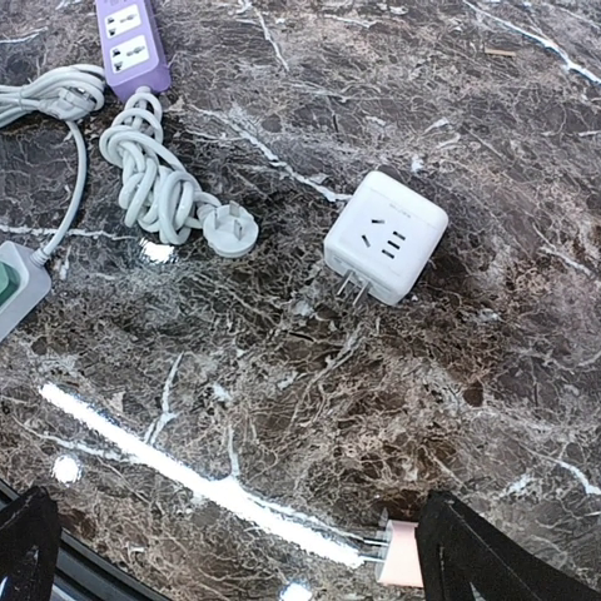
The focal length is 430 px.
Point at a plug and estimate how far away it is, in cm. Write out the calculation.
Pixel: (380, 244)
Opposite edges: (338, 218), (421, 270)
Span in pixels = √((421 − 338)² + (270 − 218)²) = 98 px
Real span ≈ 5.6 cm
Distance = focal length × real span ÷ span in pixels = 430 × 5.6 ÷ 98 = 24.6 cm
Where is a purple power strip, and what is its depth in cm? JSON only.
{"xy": [134, 61], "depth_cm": 31.7}
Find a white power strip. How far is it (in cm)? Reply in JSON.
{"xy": [34, 278], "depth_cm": 31.1}
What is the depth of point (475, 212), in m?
0.274
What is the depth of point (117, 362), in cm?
31.1
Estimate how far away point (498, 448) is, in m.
0.247
